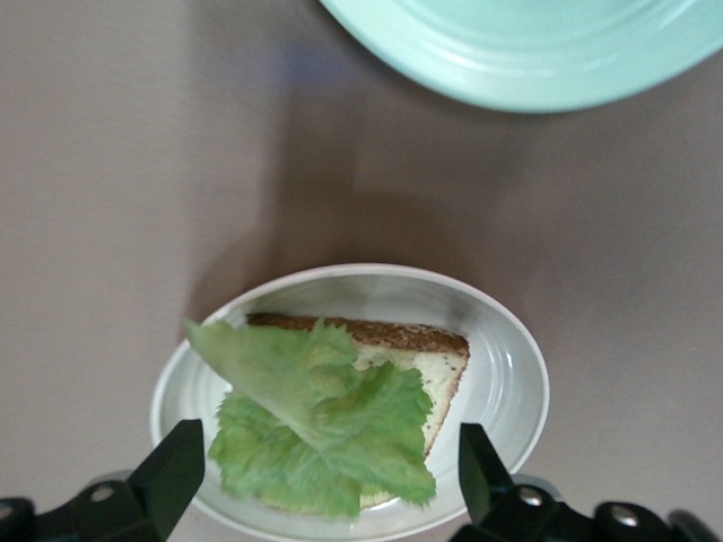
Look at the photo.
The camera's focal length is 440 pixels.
Q: The beige plate @ x=508, y=373 and the point at x=508, y=267: distance?
A: around 0.059m
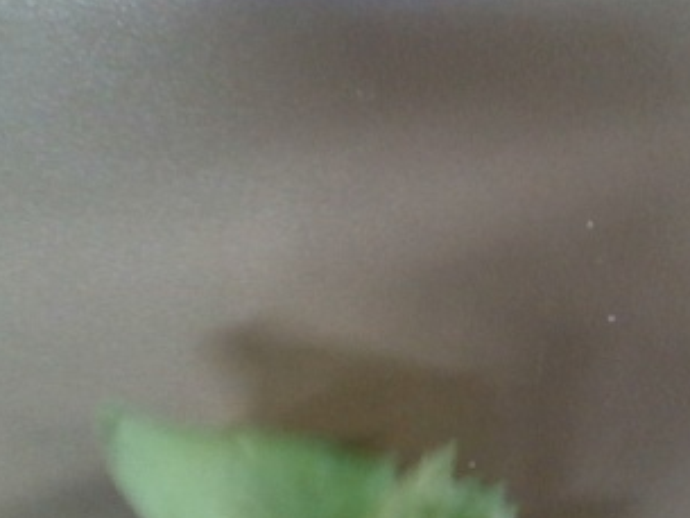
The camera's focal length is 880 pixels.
Q: The point at x=154, y=290 and the point at x=116, y=82: distance?
A: around 0.033m
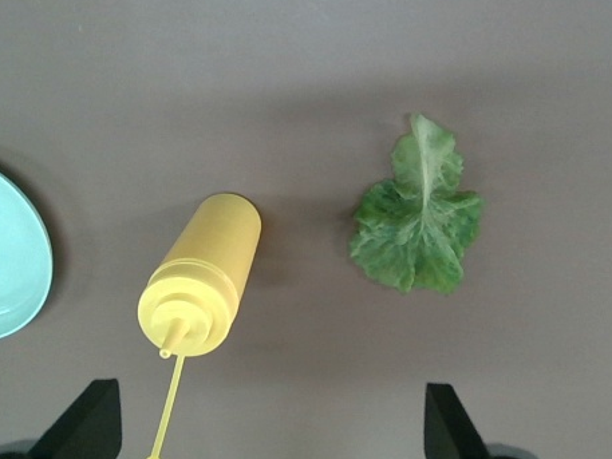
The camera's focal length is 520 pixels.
Q: The bottle @ x=202, y=272 and the leaf @ x=417, y=218: distance?
A: around 0.208m
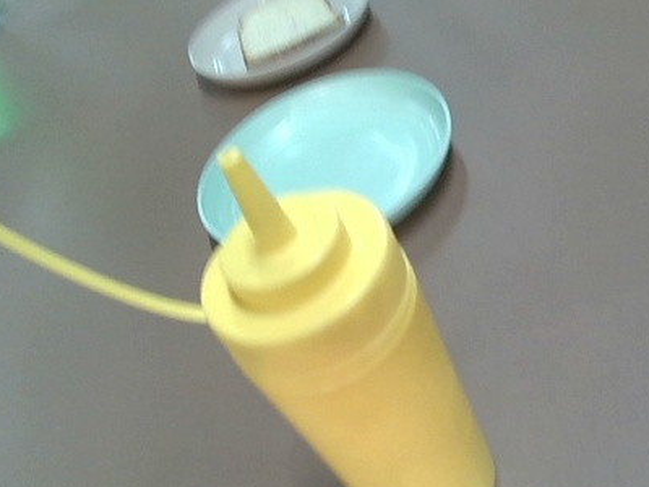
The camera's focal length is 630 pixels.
Q: The point at x=234, y=400 and the bottle @ x=351, y=380: distance?
A: around 0.212m
